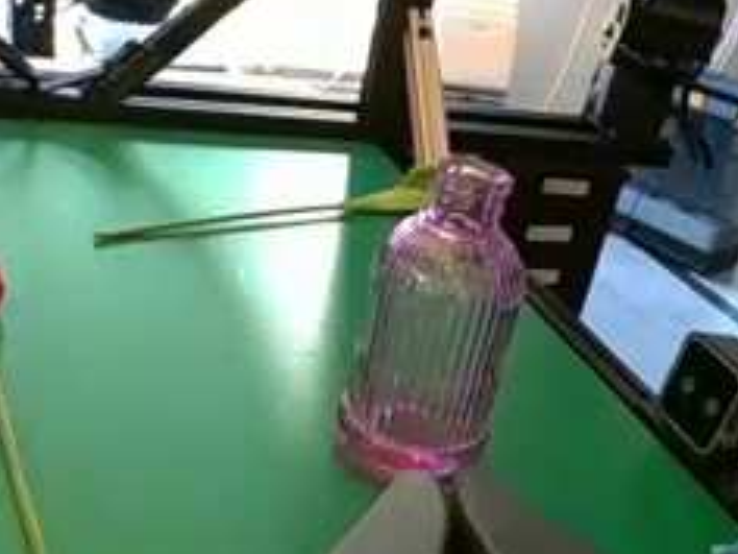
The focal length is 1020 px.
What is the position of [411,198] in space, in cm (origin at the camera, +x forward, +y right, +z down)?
(71.7, 2.9, -5.4)

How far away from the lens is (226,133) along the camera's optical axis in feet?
2.53

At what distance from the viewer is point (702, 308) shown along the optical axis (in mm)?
2804

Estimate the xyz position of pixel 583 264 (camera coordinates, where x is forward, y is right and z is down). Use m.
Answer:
(0.918, 0.192, -0.010)

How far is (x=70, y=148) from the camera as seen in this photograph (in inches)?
27.00

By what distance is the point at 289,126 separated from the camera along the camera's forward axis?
78.6cm

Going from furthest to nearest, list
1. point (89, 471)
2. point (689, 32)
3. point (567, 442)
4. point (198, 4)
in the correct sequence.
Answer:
1. point (689, 32)
2. point (198, 4)
3. point (567, 442)
4. point (89, 471)

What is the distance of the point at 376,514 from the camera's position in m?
0.09

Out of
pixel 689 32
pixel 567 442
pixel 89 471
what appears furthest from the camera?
pixel 689 32

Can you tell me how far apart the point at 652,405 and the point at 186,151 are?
37.7cm

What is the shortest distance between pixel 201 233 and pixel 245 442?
8.29 inches

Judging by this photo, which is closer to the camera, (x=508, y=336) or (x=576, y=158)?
(x=508, y=336)

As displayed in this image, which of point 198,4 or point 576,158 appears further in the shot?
point 576,158

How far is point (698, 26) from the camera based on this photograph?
2.810 ft

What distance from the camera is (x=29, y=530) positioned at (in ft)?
1.16

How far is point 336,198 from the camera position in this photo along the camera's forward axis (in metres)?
0.70

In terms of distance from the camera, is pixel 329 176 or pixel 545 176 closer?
pixel 329 176

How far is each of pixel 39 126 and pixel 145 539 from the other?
16.87 inches

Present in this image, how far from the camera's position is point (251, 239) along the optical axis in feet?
2.01

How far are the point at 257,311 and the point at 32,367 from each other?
128 mm

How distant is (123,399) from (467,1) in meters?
3.25

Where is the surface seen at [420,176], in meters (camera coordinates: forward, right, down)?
(0.742, 0.037, -0.071)

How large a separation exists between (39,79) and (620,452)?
0.49 meters
